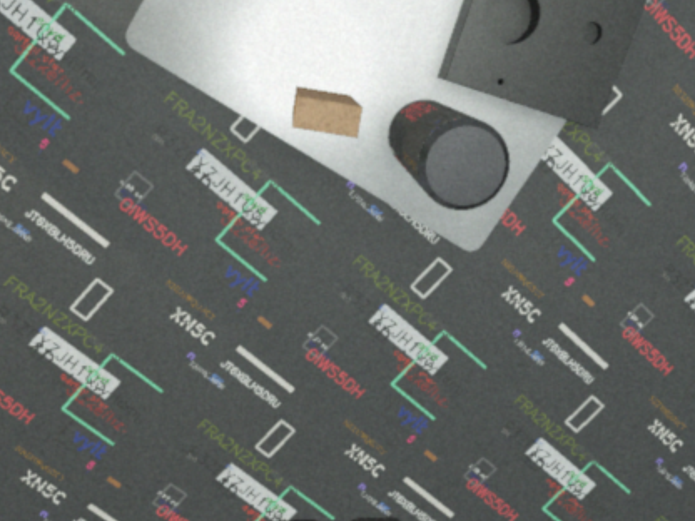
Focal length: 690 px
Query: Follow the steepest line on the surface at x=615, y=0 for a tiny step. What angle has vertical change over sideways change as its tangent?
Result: ~0 deg
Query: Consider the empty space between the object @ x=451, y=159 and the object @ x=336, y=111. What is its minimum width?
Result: ~1.3 inches
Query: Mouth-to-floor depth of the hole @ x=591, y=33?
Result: ~0.3 inches
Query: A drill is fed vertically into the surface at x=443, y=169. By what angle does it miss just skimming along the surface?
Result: ~90 deg
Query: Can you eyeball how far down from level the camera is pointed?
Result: ~72 deg
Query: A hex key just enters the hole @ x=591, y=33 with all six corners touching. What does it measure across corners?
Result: ~0.6 inches
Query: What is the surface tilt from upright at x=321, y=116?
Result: ~90 deg
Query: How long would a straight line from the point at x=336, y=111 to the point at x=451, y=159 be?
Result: ~3.0 inches
